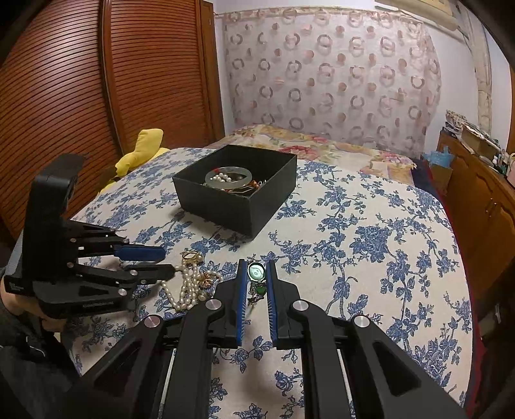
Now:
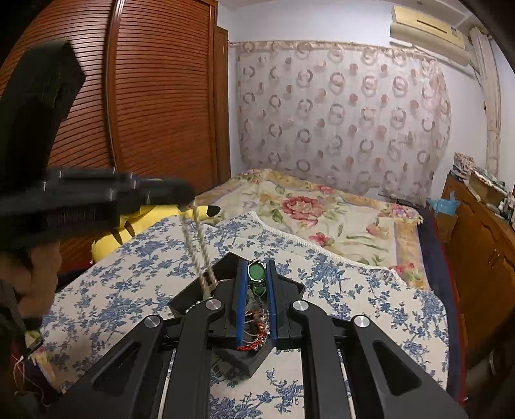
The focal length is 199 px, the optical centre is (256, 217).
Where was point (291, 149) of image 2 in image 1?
[283, 109]
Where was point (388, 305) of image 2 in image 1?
[382, 191]
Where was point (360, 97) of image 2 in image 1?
[348, 56]
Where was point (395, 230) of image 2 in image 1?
[389, 173]
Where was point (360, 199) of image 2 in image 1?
[353, 147]
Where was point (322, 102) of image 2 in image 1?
[311, 62]
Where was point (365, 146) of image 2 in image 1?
[356, 103]
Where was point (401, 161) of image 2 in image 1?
[393, 117]
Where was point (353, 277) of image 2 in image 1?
[345, 171]
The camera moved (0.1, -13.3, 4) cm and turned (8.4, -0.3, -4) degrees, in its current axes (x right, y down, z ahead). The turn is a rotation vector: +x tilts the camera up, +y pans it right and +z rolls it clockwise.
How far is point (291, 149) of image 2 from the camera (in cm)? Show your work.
Match in image 1: (283, 109)
Lens distortion: too large to triangulate
Estimated depth ≈ 202.0 cm
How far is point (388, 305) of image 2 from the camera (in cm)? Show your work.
Match in image 1: (382, 191)
Lens distortion: too large to triangulate
Estimated depth ≈ 25.3 cm
